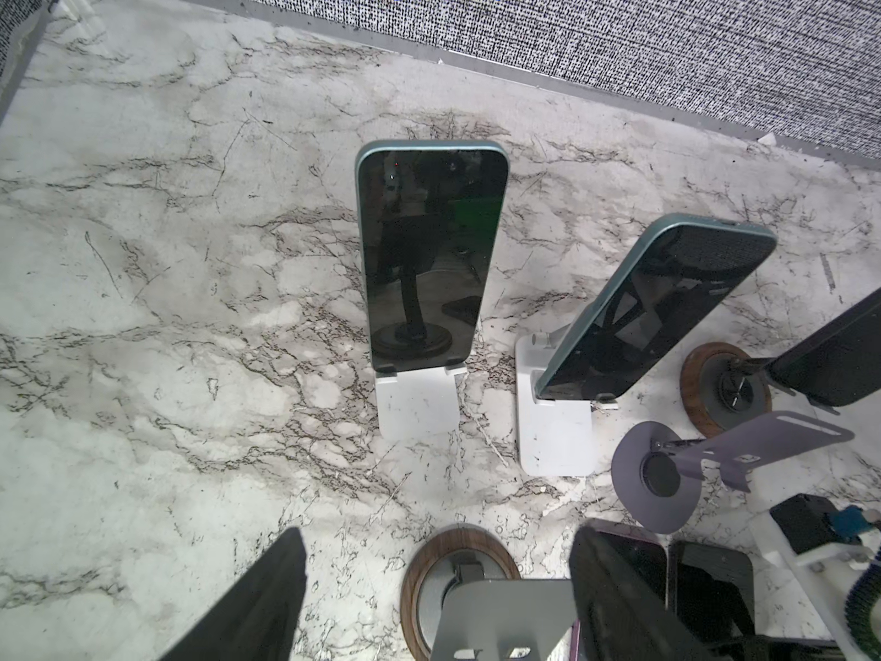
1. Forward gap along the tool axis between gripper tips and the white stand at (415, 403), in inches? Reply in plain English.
Counting only the direction the gripper points, the white stand at (415, 403) is ahead of the jaw tips by 7.1 inches.
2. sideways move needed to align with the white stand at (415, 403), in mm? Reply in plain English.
The side offset from the fingertips to the white stand at (415, 403) works out to 13 millimetres to the left.
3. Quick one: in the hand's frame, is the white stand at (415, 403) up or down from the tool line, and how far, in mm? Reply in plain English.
The TCP, moving up or down in the gripper's own frame to center on the white stand at (415, 403), needs to go 92 millimetres down.
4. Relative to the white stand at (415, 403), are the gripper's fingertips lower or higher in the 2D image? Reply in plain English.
The gripper's fingertips are lower in the 2D image.
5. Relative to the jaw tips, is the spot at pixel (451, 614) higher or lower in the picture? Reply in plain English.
In the picture, the spot at pixel (451, 614) appears lower than the jaw tips.
